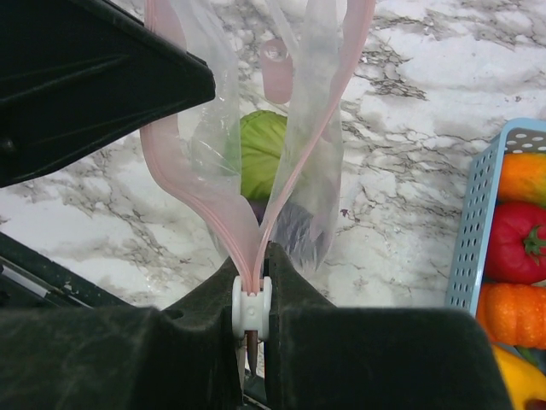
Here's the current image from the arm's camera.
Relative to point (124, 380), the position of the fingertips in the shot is higher.
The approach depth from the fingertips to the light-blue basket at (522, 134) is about 0.171 metres.
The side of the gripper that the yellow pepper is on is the right.
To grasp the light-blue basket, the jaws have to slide right.
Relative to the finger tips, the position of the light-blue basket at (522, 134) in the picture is higher.
